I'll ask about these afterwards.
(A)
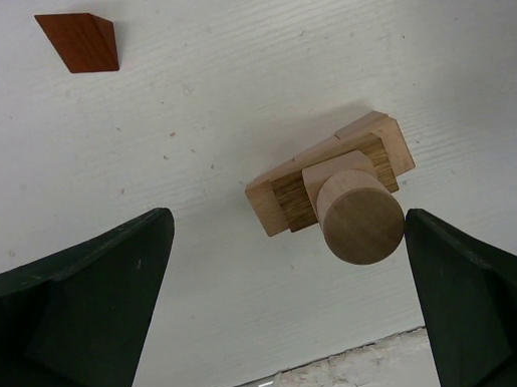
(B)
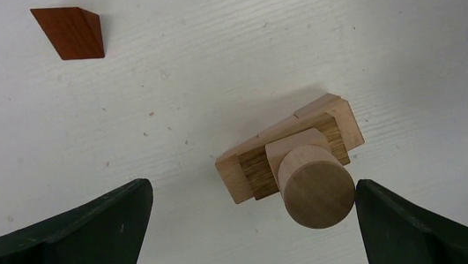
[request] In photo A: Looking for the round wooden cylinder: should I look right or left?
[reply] right
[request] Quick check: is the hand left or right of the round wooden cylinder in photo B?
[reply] left
